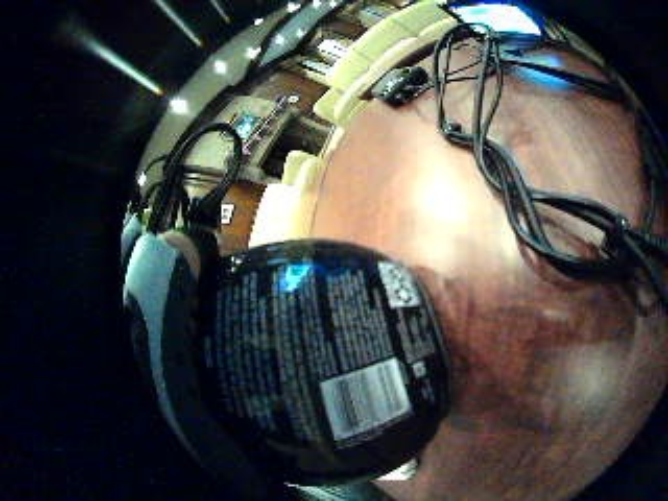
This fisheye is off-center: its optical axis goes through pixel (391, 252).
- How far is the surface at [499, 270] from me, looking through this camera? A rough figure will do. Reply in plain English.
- The surface at [499, 270] is at a depth of 8cm.
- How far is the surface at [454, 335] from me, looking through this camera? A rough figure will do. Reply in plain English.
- The surface at [454, 335] is at a depth of 9cm.
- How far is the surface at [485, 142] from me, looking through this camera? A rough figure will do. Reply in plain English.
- The surface at [485, 142] is at a depth of 7cm.
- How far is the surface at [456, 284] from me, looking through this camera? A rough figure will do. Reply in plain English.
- The surface at [456, 284] is at a depth of 9cm.
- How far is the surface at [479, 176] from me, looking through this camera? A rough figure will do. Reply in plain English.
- The surface at [479, 176] is at a depth of 9cm.
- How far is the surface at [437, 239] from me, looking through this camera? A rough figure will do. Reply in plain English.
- The surface at [437, 239] is at a depth of 11cm.
